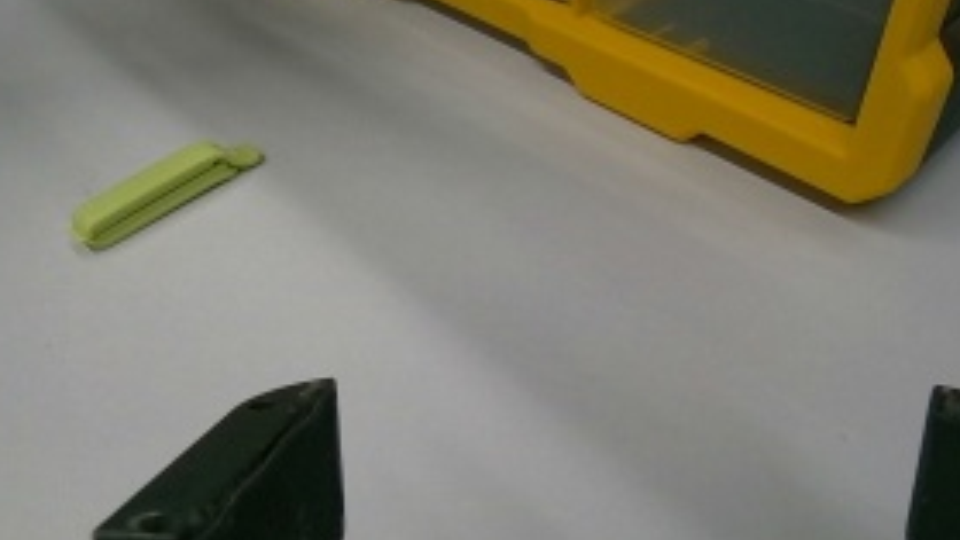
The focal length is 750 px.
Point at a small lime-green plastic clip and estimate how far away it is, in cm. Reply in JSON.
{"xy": [166, 184], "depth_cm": 25.1}
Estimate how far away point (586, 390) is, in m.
0.20
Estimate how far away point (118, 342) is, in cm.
22.3
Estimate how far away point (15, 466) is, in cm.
19.6
